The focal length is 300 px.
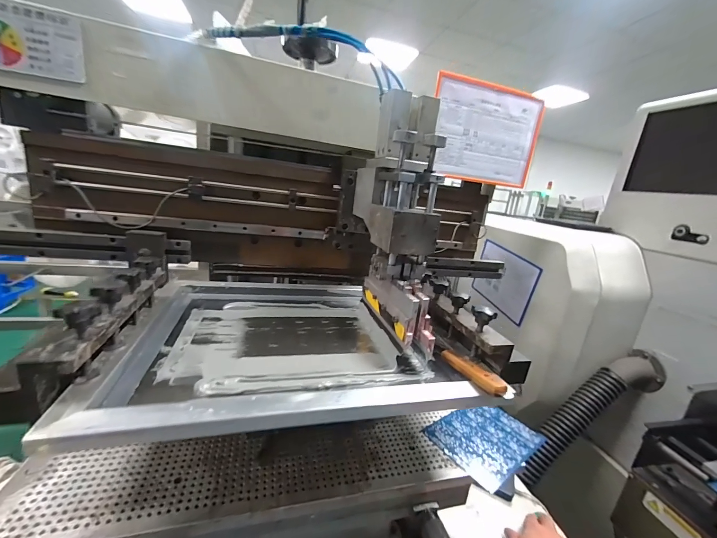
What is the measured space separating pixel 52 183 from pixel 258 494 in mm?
648

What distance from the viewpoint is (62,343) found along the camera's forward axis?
310mm

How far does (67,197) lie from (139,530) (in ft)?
1.92

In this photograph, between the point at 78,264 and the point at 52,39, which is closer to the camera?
the point at 52,39

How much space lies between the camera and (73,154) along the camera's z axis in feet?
1.88

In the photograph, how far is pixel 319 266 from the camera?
0.78m

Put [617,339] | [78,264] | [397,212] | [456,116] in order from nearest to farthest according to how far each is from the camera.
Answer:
[397,212] < [456,116] < [617,339] < [78,264]

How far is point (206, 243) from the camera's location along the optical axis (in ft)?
2.21

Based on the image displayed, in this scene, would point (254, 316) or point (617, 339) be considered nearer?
point (254, 316)

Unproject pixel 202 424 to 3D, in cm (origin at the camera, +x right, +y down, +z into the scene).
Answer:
(-15.1, 15.0, 29.4)

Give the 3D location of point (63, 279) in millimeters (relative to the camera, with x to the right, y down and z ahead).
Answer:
(-1090, 38, 1123)

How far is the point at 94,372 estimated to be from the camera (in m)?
0.34

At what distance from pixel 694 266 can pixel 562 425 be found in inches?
22.10

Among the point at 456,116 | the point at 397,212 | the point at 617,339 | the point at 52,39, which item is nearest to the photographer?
the point at 397,212

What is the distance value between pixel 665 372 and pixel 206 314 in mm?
1181

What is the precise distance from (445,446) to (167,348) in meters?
0.46

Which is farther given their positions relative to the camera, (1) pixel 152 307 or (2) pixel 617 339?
(2) pixel 617 339

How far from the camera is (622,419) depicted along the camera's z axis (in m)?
0.99

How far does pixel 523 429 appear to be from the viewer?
57.5cm

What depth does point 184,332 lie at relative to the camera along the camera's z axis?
0.48 metres

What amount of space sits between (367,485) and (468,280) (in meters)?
1.10

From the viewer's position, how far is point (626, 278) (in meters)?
0.94

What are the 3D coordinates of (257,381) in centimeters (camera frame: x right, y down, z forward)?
(-12.9, 14.4, 38.6)
